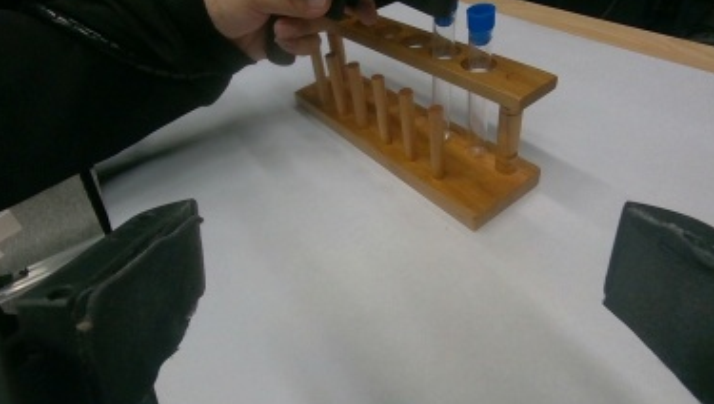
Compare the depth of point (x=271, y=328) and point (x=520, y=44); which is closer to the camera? point (x=271, y=328)
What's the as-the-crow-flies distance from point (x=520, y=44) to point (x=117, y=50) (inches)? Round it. 16 in
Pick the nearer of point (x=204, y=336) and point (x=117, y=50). point (x=204, y=336)
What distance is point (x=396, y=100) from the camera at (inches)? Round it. 15 in
